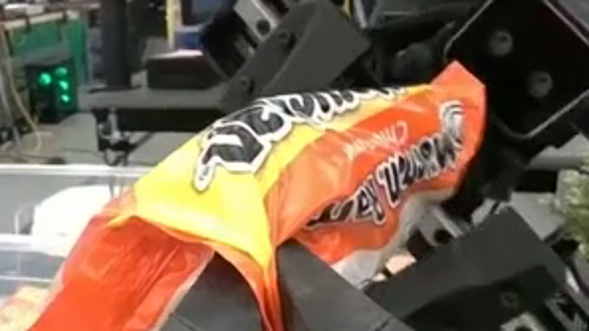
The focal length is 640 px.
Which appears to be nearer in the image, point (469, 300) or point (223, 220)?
point (223, 220)

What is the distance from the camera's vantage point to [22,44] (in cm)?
468.3

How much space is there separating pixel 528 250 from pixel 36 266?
0.37 meters

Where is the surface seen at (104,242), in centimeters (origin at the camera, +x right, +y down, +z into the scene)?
(-3.3, 1.3, 10.7)

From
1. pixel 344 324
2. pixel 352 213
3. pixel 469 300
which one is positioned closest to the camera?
pixel 344 324

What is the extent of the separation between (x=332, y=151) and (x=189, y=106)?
2.956ft

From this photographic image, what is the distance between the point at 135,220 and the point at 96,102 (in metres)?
0.99

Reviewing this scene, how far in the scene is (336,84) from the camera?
21.7 cm

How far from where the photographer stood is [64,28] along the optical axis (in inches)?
201.82

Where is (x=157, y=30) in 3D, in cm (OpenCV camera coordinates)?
(-27.4, -26.8, 125.3)

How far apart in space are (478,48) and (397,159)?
0.339ft

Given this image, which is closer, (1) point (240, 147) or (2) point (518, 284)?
(1) point (240, 147)

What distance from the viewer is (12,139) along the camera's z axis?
411.4 cm

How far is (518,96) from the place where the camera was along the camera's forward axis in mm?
227

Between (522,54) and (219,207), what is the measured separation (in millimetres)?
156

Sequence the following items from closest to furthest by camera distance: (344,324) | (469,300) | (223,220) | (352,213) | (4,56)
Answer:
1. (344,324)
2. (223,220)
3. (352,213)
4. (469,300)
5. (4,56)

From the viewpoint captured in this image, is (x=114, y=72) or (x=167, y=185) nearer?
(x=167, y=185)

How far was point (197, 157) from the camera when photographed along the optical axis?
10.5cm

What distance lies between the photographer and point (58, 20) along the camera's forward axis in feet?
16.64

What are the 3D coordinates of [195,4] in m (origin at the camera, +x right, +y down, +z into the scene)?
(-0.143, -0.230, 0.908)

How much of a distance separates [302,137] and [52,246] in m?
0.38

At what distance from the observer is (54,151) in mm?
3868

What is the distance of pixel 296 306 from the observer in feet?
0.26
